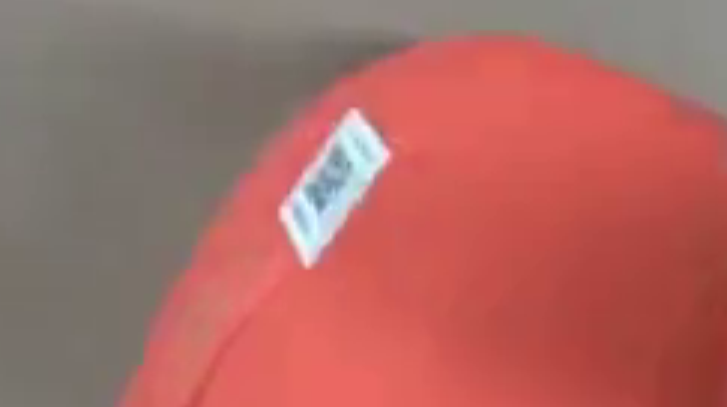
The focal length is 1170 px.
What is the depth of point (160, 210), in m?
0.415
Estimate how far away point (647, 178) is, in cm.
16.7
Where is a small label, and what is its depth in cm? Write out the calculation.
Position in the image: (354, 157)
Edge pixels: (294, 242), (373, 128)
Size in pixels = √((373 - 294)² + (242 - 128)²) = 139 px
Physical size ≈ 2.4 cm
Depth = focal length · physical size / size in pixels = 1170 · 2.4 / 139 = 20.2 cm
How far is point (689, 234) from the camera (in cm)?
15.9
